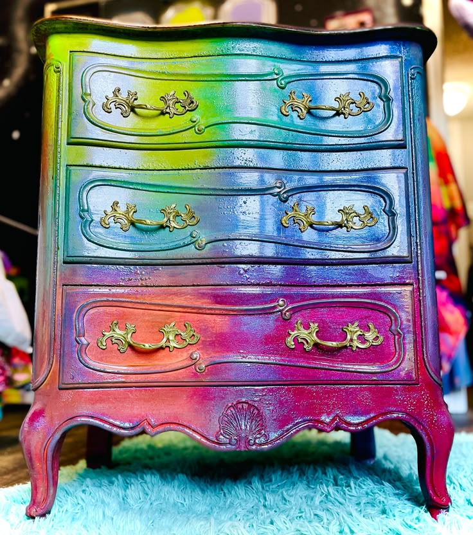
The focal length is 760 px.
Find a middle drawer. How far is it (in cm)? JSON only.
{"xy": [236, 216], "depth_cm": 117.2}
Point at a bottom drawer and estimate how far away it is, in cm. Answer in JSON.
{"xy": [237, 334], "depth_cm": 115.5}
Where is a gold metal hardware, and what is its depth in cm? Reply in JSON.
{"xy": [165, 343], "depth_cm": 115.0}
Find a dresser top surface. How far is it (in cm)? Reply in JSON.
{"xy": [231, 31], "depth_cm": 119.9}
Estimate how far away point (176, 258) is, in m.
1.171
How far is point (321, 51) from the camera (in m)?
1.226
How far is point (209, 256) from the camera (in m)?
1.169
